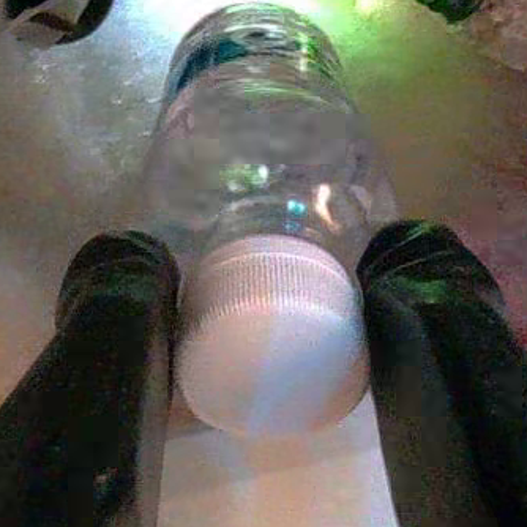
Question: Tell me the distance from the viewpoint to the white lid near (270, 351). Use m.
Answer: 0.088

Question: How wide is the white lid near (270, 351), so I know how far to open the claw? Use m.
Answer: 0.025

